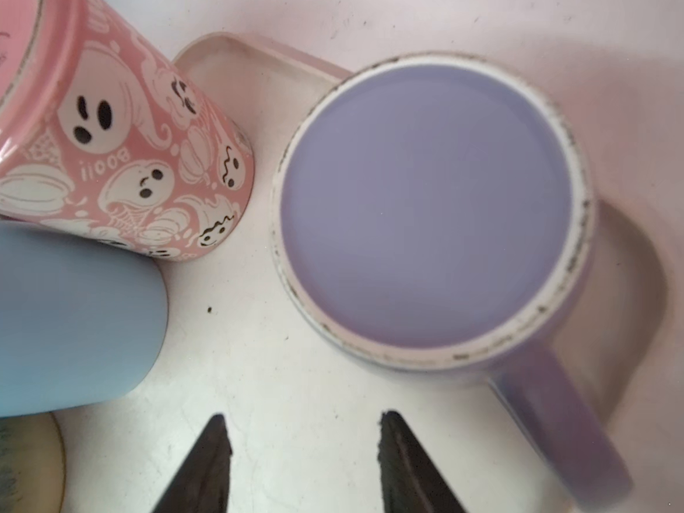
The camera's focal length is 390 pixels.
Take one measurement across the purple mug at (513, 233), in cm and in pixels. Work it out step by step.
Real span ≈ 5.6 cm
Opposite edges: (420, 374), (574, 142)
Span in pixels = √((574 − 420)² + (374 − 142)²) = 278 px
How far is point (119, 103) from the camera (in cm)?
13.5
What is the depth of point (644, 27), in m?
0.165
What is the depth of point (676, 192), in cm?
14.5
